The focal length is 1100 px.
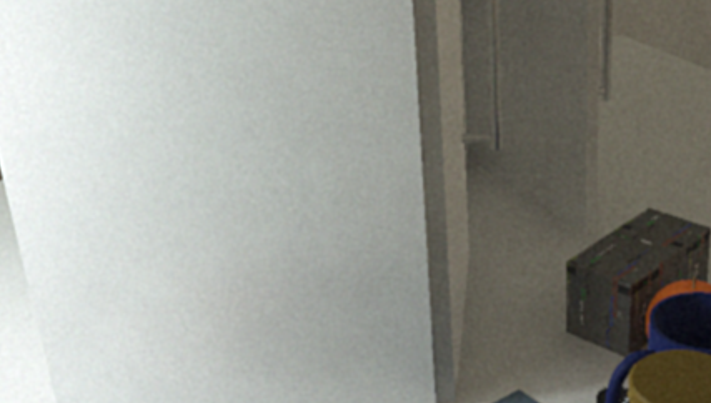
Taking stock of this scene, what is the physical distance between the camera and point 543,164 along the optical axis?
1133 mm

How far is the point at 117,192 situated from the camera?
813 mm

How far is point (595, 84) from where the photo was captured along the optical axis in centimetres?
102.7

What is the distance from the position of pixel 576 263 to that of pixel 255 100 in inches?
12.37

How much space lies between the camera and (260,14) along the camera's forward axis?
737 millimetres

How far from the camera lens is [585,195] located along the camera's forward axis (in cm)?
107.5

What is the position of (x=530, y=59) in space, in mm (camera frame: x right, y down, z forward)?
(177, -144, 1104)

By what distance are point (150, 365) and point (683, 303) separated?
0.41m

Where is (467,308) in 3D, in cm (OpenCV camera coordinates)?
(10.1, 9.7, 99.4)

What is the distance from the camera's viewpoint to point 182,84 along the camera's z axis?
2.518 feet

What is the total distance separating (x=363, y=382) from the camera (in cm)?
85.9

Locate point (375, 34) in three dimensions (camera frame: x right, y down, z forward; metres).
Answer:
(0.013, -0.111, 0.731)

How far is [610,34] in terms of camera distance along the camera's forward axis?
1.04m

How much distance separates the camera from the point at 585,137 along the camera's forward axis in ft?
3.44
